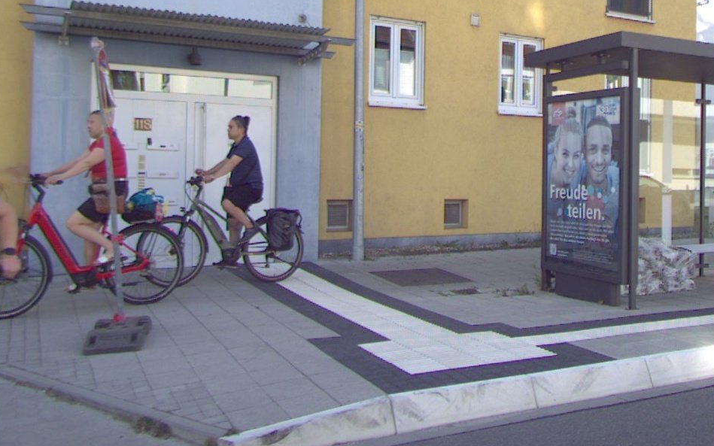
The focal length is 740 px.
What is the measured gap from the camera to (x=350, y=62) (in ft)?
33.5

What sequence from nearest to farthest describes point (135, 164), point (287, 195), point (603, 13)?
1. point (135, 164)
2. point (287, 195)
3. point (603, 13)

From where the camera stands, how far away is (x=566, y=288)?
7.79 m

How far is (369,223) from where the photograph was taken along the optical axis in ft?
36.7

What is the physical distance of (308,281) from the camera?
8.27 m

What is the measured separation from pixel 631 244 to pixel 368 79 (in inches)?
192

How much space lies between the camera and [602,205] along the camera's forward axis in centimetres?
723

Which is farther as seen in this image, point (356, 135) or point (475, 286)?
point (356, 135)

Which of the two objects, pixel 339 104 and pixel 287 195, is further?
pixel 339 104

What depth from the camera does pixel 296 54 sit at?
32.6 feet

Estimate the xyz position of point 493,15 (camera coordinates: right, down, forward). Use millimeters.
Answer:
(2253, -3282, 11852)

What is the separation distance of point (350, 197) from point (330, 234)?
3.03ft

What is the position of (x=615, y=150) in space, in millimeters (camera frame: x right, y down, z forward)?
(2530, -671, 7036)

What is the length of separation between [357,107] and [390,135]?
0.71 m

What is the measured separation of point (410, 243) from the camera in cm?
1098

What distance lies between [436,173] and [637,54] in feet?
14.5

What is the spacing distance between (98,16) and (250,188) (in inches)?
106

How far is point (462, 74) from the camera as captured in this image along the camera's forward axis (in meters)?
11.7

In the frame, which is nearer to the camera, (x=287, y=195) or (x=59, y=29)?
(x=59, y=29)

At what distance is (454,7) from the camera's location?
453 inches

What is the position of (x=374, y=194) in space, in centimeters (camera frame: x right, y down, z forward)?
(27, -42, 1119)

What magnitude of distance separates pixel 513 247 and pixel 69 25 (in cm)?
660

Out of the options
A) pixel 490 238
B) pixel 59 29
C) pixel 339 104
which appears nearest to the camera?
pixel 59 29
